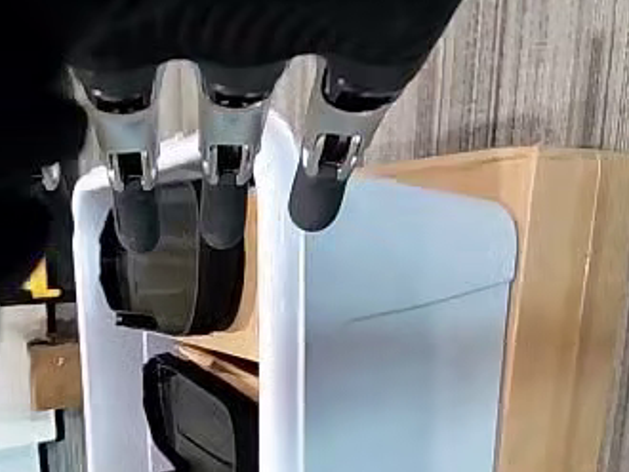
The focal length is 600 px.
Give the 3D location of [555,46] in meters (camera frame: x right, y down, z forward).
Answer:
(0.211, -0.166, 0.648)

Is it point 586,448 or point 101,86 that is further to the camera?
point 586,448

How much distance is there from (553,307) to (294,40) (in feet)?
1.622

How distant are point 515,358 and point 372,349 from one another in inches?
6.87

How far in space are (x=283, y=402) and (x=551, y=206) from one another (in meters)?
0.302

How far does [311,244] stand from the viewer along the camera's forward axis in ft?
1.106

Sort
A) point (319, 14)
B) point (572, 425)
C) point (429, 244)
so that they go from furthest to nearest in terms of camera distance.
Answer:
point (572, 425) → point (429, 244) → point (319, 14)

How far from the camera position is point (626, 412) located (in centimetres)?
59.6

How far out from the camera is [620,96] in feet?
1.990

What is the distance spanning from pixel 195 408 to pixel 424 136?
41.6 cm

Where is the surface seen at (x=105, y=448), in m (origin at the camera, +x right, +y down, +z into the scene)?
(-0.225, 0.231, 0.608)

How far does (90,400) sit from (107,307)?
105mm

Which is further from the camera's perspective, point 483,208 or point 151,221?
point 483,208

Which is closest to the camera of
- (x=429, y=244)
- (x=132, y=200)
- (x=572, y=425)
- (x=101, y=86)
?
(x=101, y=86)

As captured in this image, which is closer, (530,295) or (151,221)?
(151,221)

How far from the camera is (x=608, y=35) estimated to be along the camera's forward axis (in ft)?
2.018

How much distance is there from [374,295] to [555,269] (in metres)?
0.214

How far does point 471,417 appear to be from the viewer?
0.466 m

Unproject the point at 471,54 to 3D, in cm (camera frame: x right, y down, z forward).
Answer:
(15.3, -18.0, 71.0)

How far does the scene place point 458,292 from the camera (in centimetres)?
44.7

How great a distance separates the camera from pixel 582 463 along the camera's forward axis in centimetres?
58.4

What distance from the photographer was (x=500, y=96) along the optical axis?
687 millimetres

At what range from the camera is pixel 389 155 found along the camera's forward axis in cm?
79.4
